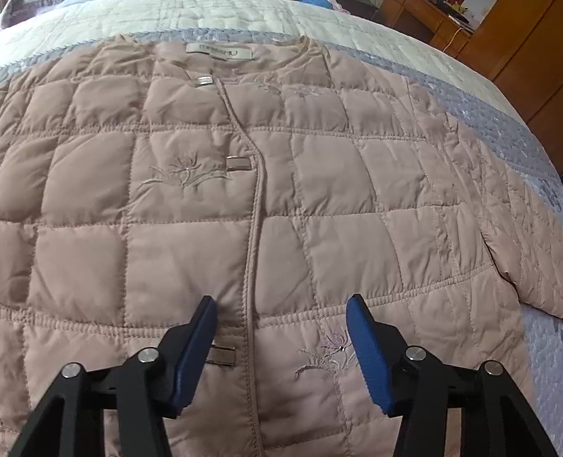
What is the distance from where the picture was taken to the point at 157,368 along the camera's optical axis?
68 mm

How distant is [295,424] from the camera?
0.099 metres

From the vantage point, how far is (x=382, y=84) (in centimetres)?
23.4

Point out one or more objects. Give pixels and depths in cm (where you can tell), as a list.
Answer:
- grey-lilac quilted bedspread (555, 355)
- pale pink quilted jacket (173, 201): 13.3 cm

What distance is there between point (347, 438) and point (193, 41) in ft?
1.108

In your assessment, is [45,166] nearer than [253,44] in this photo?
Yes

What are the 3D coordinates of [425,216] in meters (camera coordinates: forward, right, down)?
(0.172, 0.098, -0.008)

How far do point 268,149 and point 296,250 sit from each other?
2.61 inches

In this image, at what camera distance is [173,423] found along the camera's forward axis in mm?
88

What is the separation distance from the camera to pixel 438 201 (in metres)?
0.182

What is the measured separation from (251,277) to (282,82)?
155 millimetres

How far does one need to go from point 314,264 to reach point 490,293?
0.141m

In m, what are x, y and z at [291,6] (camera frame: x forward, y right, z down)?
(0.349, 0.016, -0.361)

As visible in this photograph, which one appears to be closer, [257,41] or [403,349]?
[403,349]

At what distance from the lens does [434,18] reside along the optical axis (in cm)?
147.1

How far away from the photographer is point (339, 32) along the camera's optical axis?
1.076 ft

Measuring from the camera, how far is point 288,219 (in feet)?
0.480

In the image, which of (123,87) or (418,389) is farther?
(123,87)
